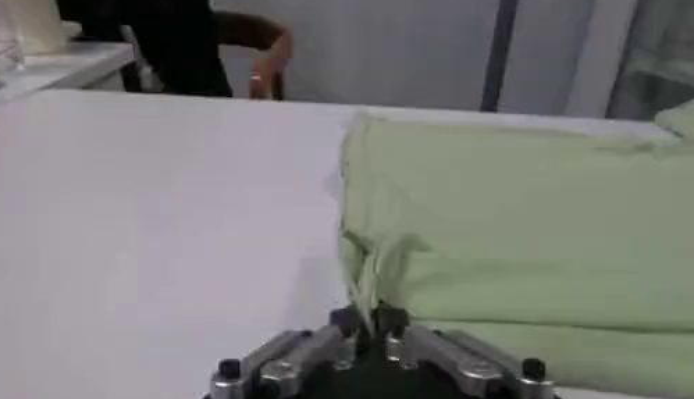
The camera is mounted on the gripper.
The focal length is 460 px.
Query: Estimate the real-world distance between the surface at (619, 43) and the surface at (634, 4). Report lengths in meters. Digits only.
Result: 0.11
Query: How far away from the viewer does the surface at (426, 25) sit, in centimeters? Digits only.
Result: 168
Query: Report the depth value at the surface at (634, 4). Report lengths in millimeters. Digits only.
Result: 1336
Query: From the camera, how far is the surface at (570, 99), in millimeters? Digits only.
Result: 1728
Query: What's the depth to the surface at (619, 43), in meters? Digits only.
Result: 1.41
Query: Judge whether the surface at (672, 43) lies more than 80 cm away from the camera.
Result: yes
